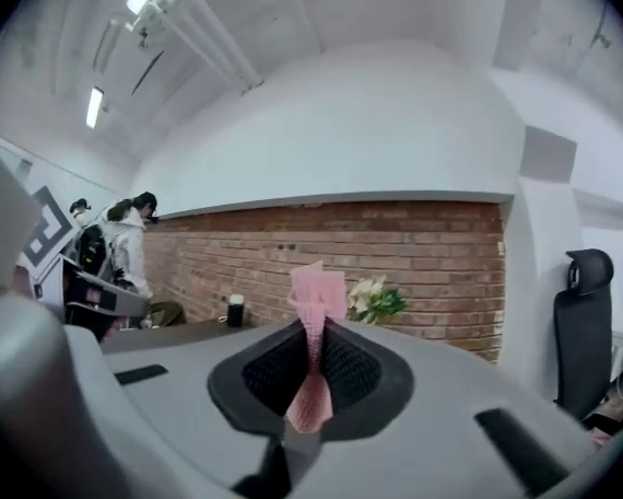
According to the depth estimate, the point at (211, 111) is 141.6cm from the camera.
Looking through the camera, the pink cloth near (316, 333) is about 9.9cm away.
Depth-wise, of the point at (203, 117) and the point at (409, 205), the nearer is the point at (409, 205).
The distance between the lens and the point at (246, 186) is 89.3cm.
